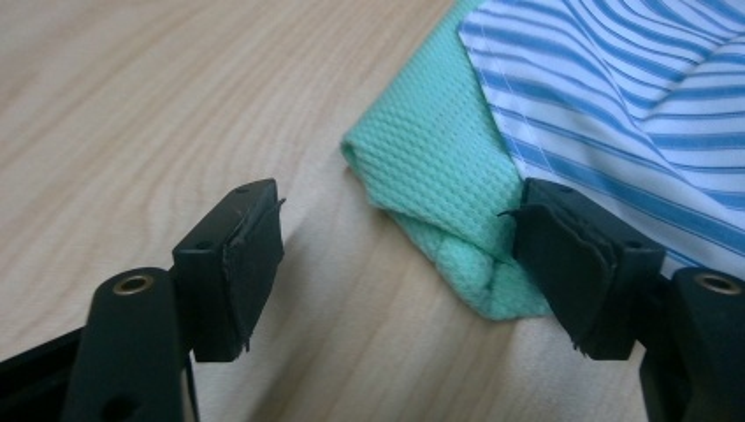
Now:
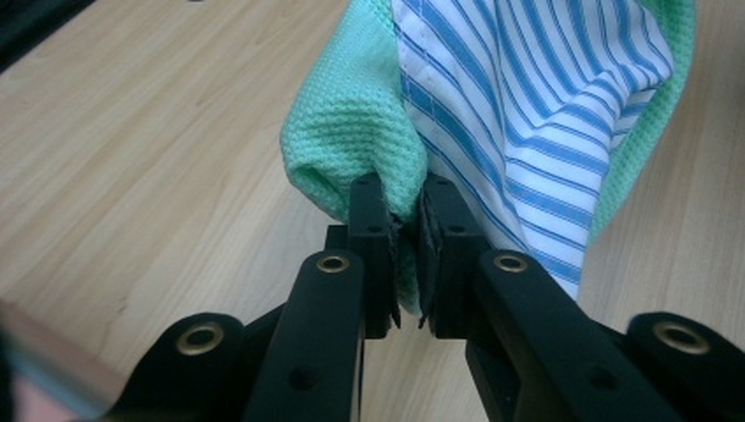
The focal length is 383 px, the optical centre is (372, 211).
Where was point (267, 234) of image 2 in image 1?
[66, 206]
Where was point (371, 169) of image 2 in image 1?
moved
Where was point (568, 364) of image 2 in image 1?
on the gripper
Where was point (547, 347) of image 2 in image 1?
on the gripper
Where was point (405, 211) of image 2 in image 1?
moved
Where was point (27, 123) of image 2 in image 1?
out of view
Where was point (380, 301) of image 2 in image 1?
on the gripper
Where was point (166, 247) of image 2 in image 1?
out of view
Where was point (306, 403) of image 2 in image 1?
on the gripper
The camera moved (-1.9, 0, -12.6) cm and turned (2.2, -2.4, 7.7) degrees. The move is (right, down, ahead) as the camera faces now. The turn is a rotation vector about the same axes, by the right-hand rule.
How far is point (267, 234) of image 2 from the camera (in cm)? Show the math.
In image 1: (66, 206)
Lens distortion: small
Corrected for the turn = (66, 206) rotated by (-2.2, 2.4, -7.7) degrees = (94, 259)
Parallax in x = 94 - 267 = -173 px
Pixels from centre = 94 - 372 = -278 px
Depth = (focal length · move right - pixels from centre · move ahead) / parallax = (383 · (-1.9) - (-278) · (-12.6)) / (-173) = (-727.7 - 3502.8) / (-173) = -4230.5 / (-173) = 24.5 cm
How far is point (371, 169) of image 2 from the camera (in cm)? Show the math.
In image 1: it moved, so can't triangulate
Depth by eye ≈ 10.2 cm
